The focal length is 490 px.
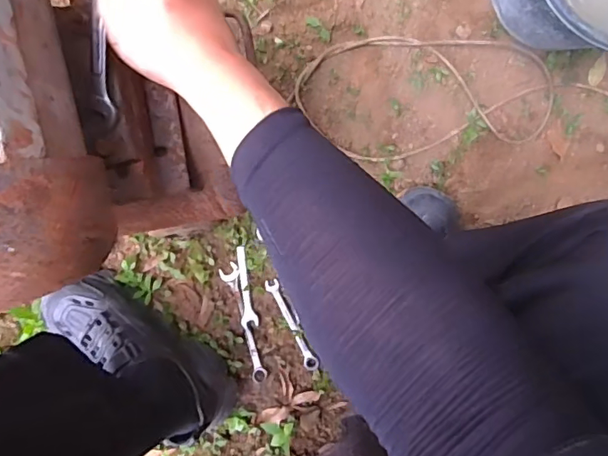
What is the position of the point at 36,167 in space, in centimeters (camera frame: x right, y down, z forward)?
(-13.6, -3.3, 26.3)

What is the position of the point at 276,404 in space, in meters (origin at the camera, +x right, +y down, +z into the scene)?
(-0.037, 0.261, 0.788)

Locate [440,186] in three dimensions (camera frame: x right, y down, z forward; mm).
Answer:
(214, -66, 734)

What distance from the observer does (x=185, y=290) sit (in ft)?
2.490

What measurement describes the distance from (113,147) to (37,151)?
0.109 metres

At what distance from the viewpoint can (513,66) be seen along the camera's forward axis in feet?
2.314

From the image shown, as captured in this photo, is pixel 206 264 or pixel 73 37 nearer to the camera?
pixel 73 37

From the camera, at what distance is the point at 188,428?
2.193ft

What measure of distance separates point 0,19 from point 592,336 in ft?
1.254

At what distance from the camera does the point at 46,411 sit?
47.1 cm

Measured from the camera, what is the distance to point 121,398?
24.60 inches

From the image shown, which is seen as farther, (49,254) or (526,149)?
(526,149)

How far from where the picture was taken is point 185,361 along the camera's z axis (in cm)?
70.5

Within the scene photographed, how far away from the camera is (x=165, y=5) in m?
0.289

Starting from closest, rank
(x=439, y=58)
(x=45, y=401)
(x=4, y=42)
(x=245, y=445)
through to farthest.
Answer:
(x=4, y=42)
(x=45, y=401)
(x=439, y=58)
(x=245, y=445)

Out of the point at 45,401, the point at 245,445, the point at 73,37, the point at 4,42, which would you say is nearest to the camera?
the point at 4,42

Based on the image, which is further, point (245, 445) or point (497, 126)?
point (245, 445)

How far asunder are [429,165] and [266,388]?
0.425m

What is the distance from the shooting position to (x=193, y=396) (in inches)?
26.65

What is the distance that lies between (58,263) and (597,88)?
0.767 meters

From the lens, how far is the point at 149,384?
661 mm

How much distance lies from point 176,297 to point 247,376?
161mm

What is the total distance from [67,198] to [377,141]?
523 mm
